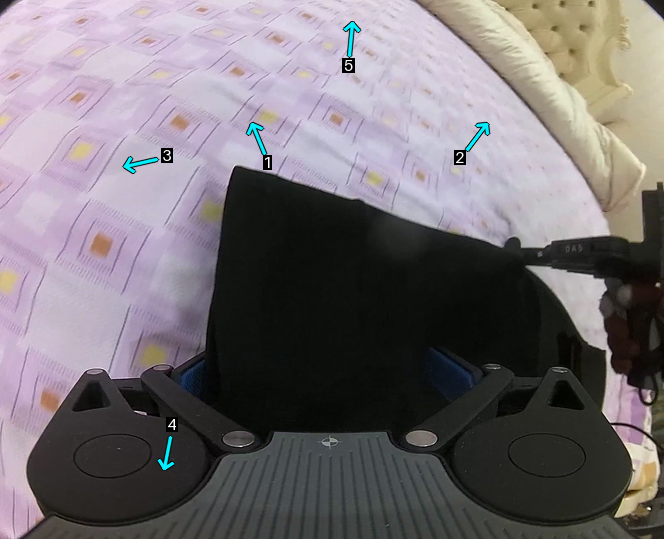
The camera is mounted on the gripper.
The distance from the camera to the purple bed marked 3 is 11.2 centimeters.
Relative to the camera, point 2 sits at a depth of 36.8 centimeters.
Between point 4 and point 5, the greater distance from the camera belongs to point 5.
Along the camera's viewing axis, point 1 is 15.9 centimeters out.
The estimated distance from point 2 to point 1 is 38.0 centimeters.
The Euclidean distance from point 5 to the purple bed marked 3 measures 31.8 centimeters.
